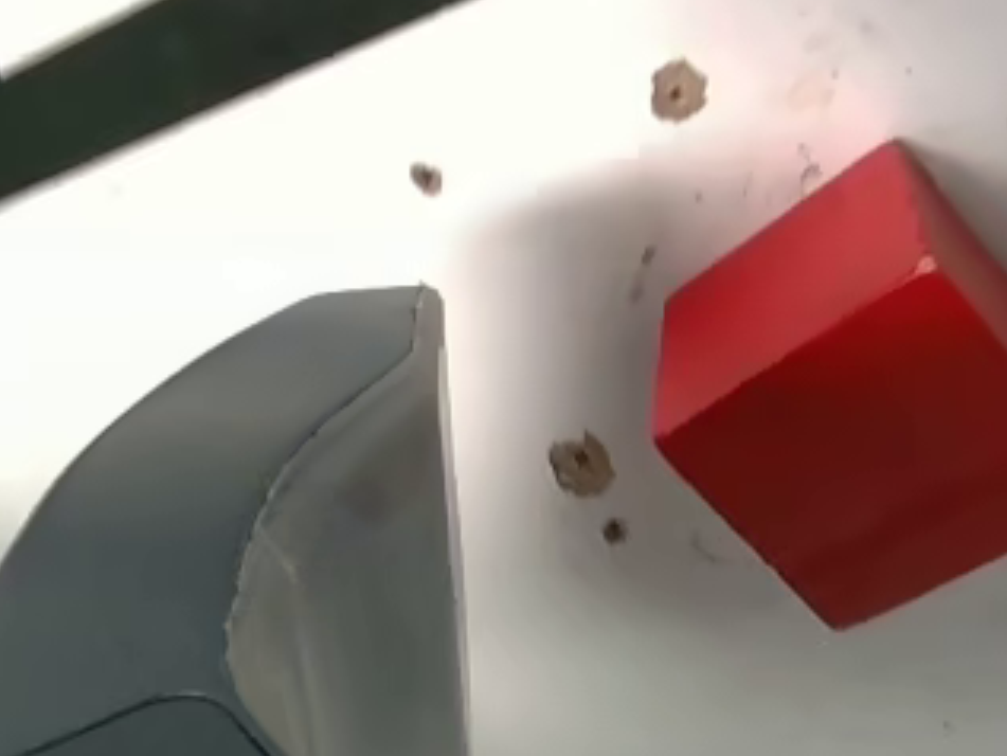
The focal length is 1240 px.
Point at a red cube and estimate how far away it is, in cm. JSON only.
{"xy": [878, 385], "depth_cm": 14.5}
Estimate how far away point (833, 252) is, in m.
0.155
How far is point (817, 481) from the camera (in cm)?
15.4
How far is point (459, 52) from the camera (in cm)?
17.4
